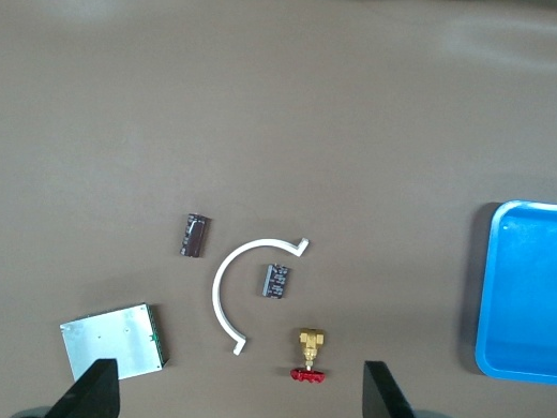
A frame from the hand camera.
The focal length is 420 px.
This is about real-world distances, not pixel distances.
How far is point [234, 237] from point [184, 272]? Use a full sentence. The vector from point [234, 237] to point [184, 272] has a length of 9.3 cm.
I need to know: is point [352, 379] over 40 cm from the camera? Yep
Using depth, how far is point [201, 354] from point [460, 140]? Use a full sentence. A string stretched from point [201, 354] to point [460, 140] would measure 51.2 cm.
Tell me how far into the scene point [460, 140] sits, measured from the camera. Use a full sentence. The camera depth at point [460, 140] is 64.3 cm.
